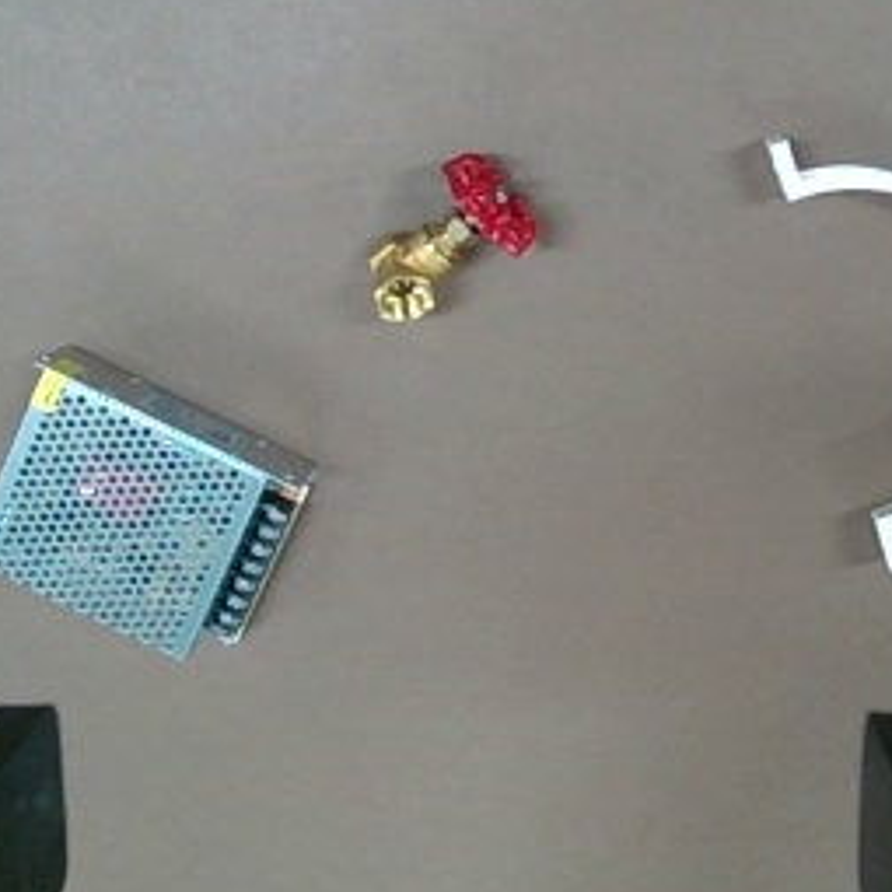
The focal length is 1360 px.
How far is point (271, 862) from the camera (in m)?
0.661
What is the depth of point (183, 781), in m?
0.657
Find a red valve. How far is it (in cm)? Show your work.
Pixel: (477, 180)
Opposite edges: (451, 157), (529, 247)
Size in the image = sqrt((529 - 451)^2 + (247 - 157)^2) = 119 px
Actual size: about 5.0 cm
Depth = focal length * actual size / size in the image = 1360 * 5.0 / 119 = 57.1 cm
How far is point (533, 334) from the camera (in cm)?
61.6
